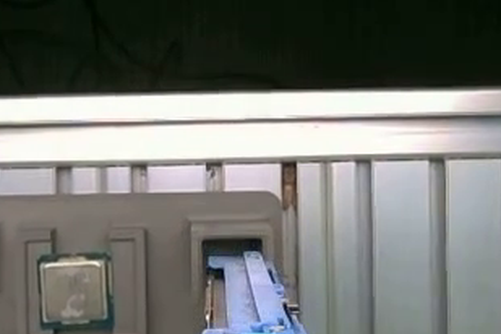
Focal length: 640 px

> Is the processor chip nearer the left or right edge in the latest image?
left
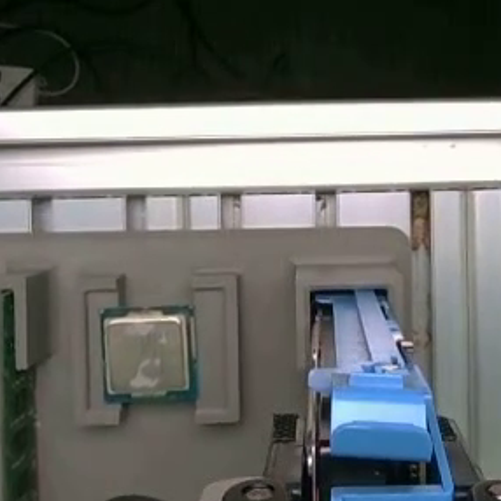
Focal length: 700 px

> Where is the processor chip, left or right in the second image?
left
